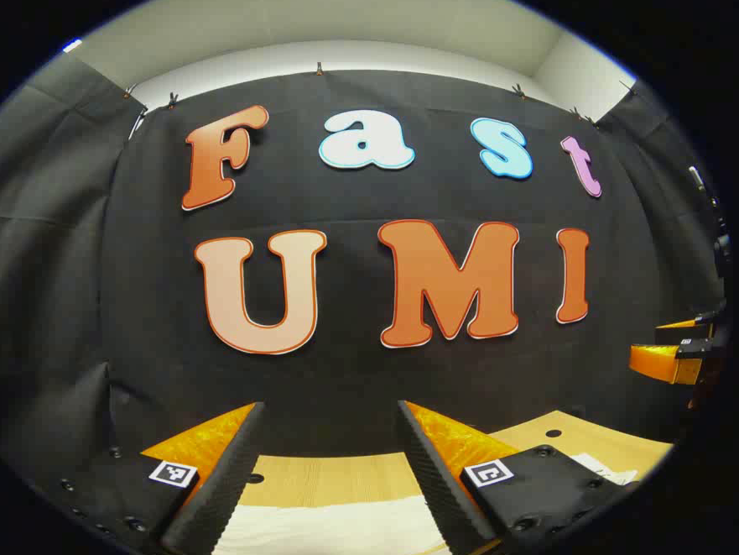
Operator: Tell me the distance from the camera to the spot at <323, 364>.
Robot: 23.0 inches
Operator: Does the gap between the lens and the spot at <233, 184> exceed 40 inches? True or false?
Robot: false
Operator: Estimate depth: the spot at <363, 424>.
Robot: 23.7 inches
Operator: Depth to the spot at <167, 402>, please.
Robot: 19.9 inches
Operator: How far into the scene is the spot at <157, 356>, counting from the camera?
Robot: 20.5 inches
Operator: Is the spot at <527, 236> out past 14 inches from the camera? True or false?
Robot: true
